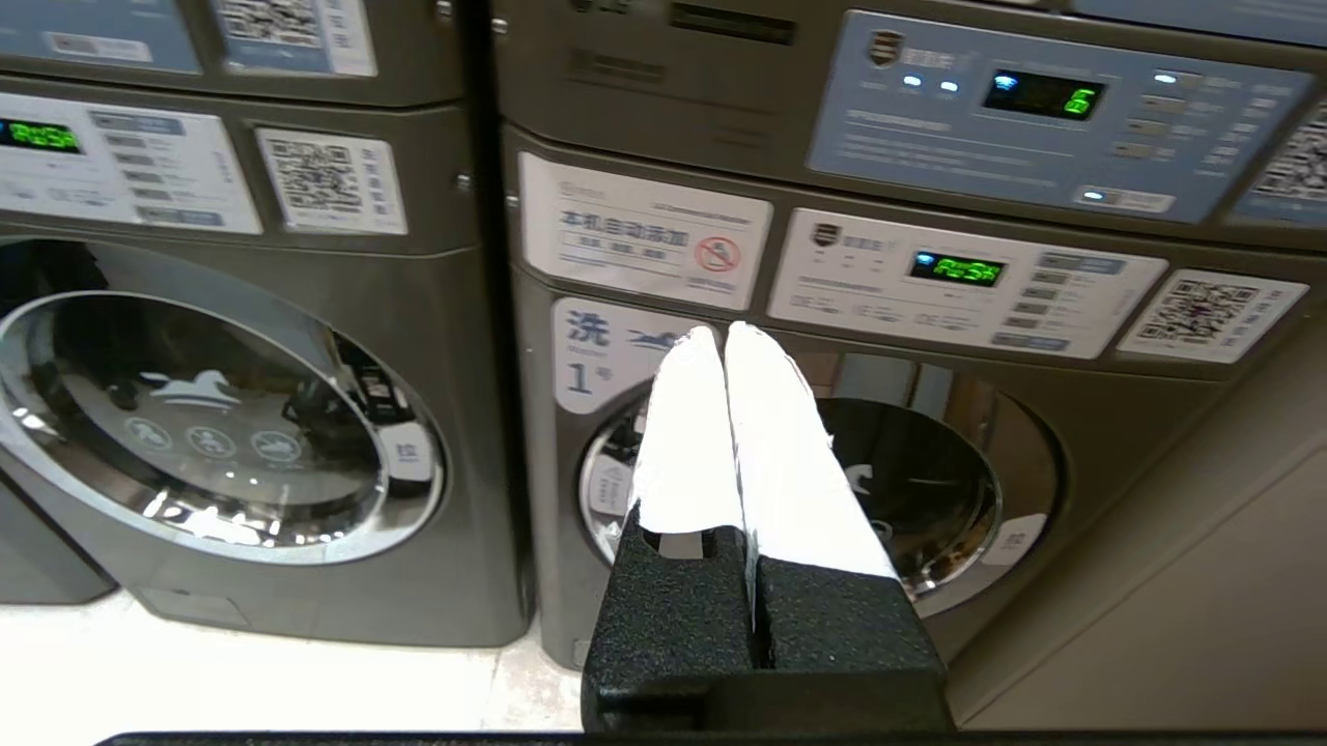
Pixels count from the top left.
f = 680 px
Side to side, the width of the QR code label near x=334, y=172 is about 10 centimetres.
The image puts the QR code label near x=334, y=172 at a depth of 53 centimetres.
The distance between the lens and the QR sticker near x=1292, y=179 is 45 centimetres.
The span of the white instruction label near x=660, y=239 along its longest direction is 19 centimetres.
